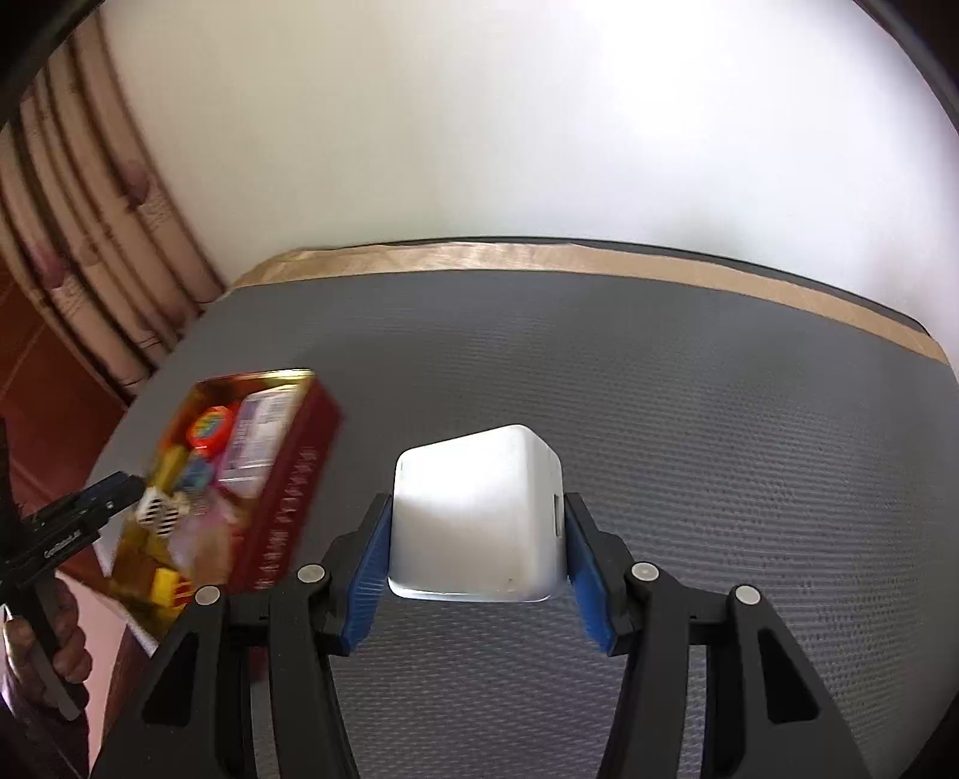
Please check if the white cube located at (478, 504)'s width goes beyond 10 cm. no
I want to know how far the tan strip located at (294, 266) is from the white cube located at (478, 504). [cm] ~54.6 cm
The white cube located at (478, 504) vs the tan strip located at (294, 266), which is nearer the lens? the white cube
